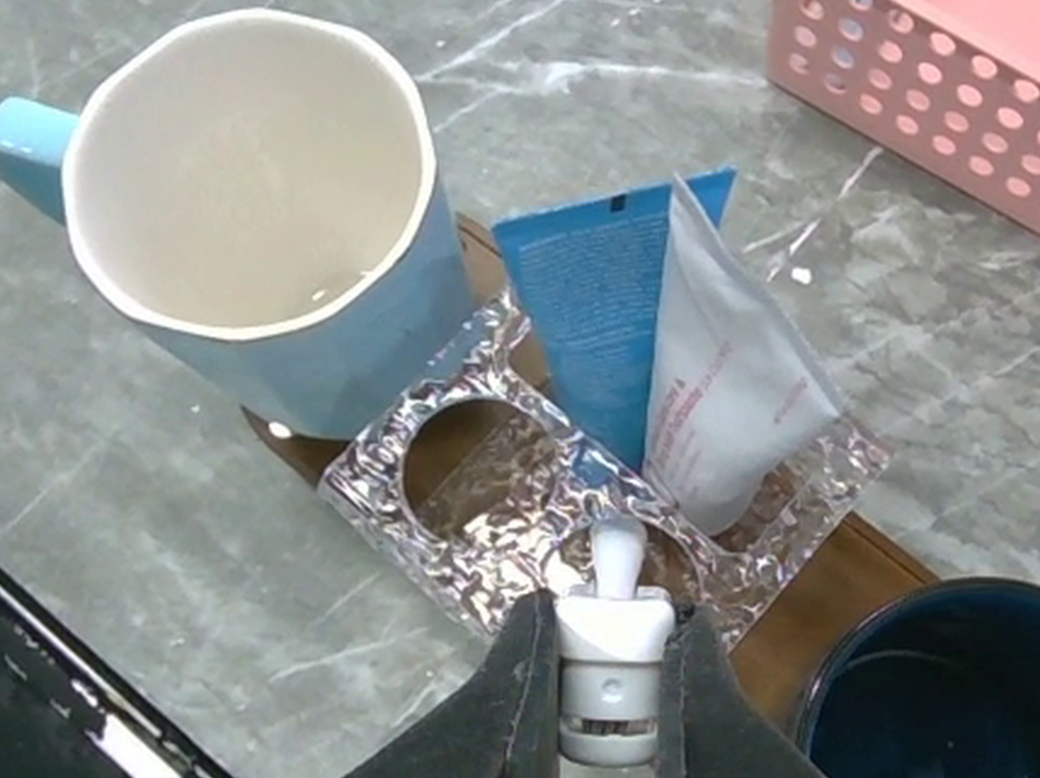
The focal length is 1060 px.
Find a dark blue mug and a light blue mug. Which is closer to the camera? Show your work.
Dark blue mug: at (987, 704), depth ≈ 30.6 cm
Light blue mug: at (238, 187), depth ≈ 27.4 cm
Comparison: 27.4 < 30.6
Closer to the camera: light blue mug
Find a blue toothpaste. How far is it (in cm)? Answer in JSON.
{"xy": [580, 253], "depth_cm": 20.0}
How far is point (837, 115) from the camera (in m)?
0.389
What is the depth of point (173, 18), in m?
0.400
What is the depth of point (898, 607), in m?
0.238
